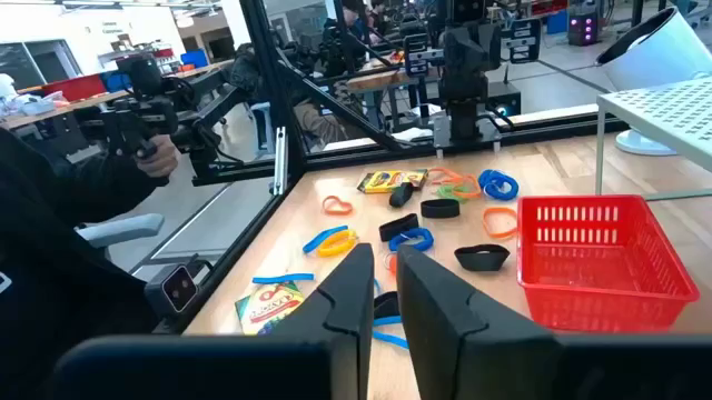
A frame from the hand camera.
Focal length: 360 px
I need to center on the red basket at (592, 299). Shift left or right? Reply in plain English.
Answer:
To bring the tool in line with the red basket at (592, 299), nudge it right.
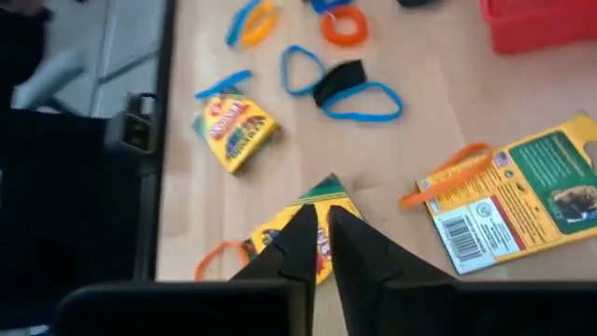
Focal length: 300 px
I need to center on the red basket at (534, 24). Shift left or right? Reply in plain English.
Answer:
To bring the tool in line with the red basket at (534, 24), nudge it right.
